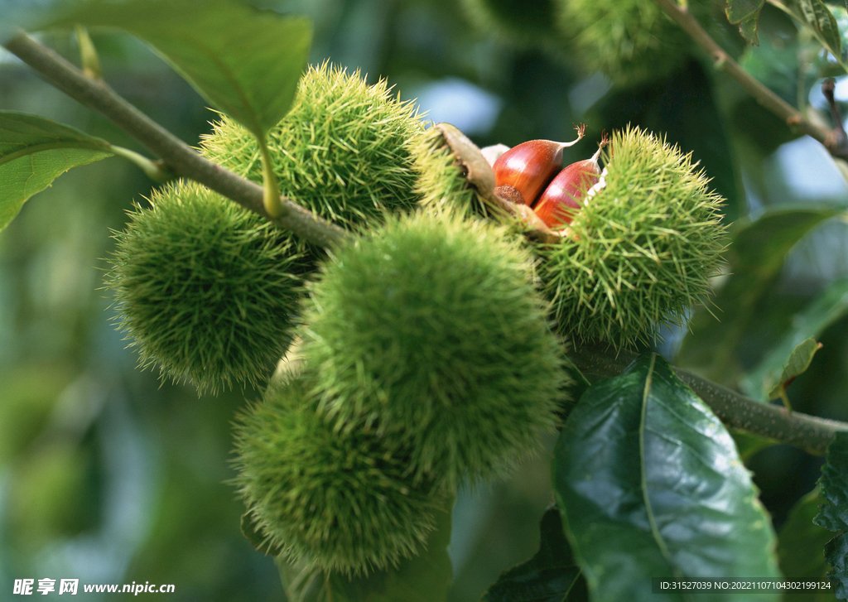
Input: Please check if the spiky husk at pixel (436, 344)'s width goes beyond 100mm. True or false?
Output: false
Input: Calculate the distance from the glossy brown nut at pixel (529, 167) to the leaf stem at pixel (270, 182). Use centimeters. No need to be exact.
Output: 9cm
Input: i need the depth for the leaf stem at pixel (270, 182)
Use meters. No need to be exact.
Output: 0.21m
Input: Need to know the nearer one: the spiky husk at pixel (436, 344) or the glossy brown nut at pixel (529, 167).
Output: the spiky husk
